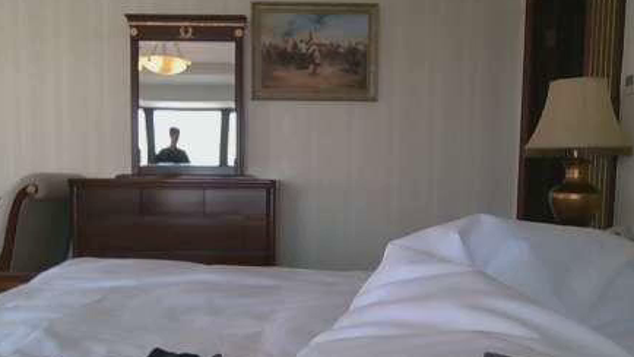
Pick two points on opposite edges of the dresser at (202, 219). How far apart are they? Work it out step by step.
Physical span ~ 111.1 cm
Opposite edges: (72, 217), (274, 221)
Apparent span = sqrt((274 - 72)**2 + (221 - 217)**2) = 202 px
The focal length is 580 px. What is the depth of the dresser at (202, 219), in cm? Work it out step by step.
Distance from the camera = focal length * physical span / apparent span = 580 * 111.1 / 202 = 319.0 cm
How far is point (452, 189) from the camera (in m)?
3.69
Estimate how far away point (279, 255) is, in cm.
369.9
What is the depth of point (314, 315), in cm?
106.0
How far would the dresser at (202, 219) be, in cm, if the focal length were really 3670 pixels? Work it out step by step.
Distance from the camera = focal length * physical span / apparent span = 3670 * 111.1 / 202 = 2018.5 cm
